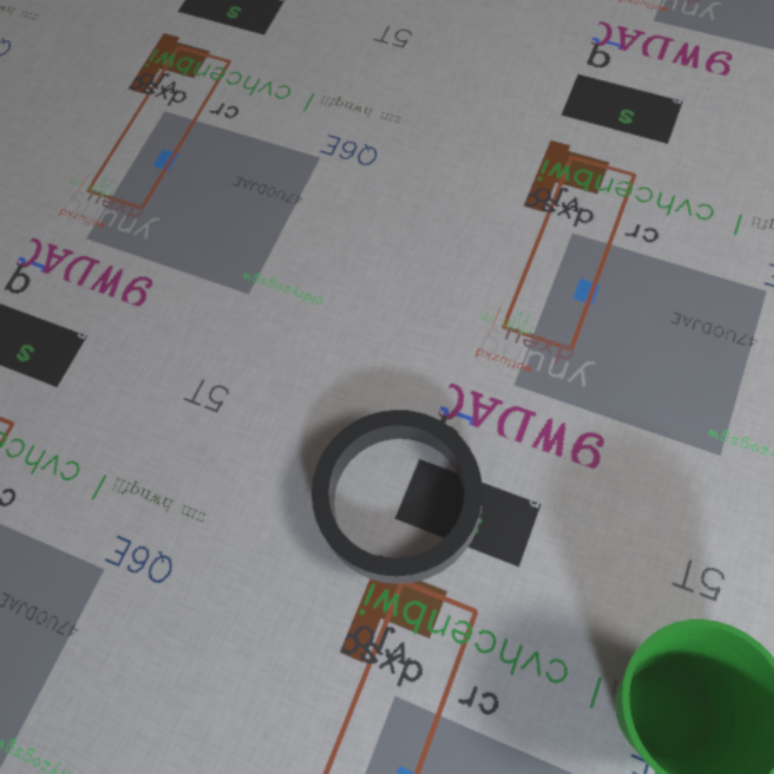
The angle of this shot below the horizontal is 67 degrees.
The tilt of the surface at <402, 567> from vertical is 90 degrees.
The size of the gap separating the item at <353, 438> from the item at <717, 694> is 4 inches.
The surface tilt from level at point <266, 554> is 0 degrees.
